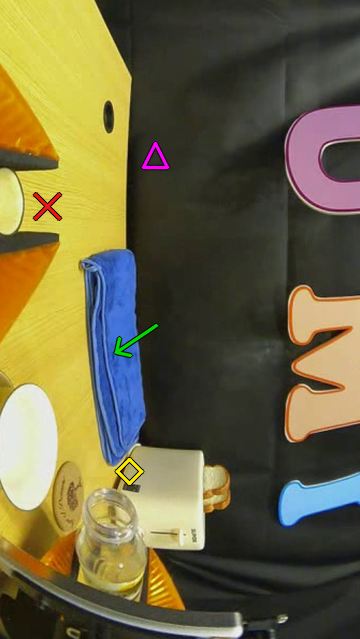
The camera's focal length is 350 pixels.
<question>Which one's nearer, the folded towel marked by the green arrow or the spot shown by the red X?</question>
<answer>spot shown by the red X</answer>
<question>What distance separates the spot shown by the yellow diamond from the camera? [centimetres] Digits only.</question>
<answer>59</answer>
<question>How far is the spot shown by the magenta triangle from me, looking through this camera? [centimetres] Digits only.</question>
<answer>62</answer>
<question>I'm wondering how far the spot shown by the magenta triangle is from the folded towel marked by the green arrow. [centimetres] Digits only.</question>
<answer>39</answer>
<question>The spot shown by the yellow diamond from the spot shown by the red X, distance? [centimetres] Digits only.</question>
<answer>48</answer>
